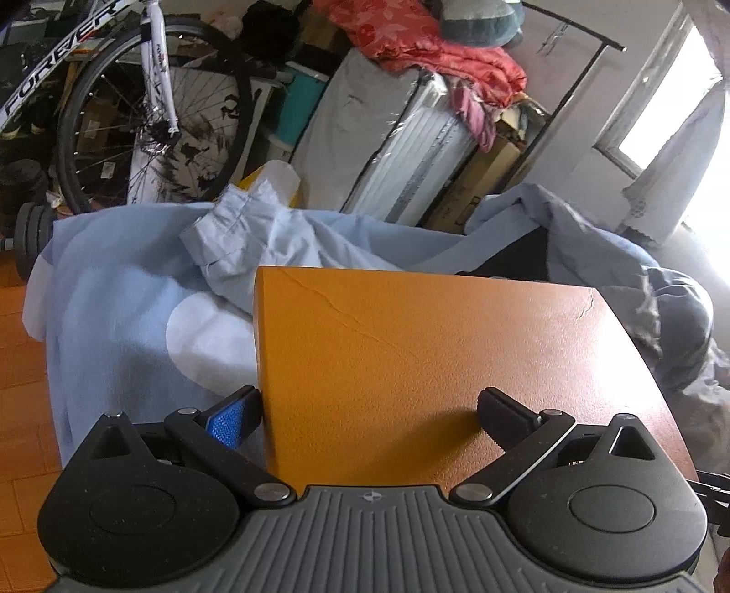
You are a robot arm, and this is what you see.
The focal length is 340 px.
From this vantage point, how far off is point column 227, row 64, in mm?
698 mm
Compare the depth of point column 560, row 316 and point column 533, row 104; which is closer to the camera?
Point column 560, row 316
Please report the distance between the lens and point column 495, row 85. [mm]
702 mm
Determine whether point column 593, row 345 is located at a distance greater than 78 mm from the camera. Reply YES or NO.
YES
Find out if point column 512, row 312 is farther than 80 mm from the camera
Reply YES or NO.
YES
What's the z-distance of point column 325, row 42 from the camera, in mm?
779 mm
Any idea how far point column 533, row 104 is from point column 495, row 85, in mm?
291 mm
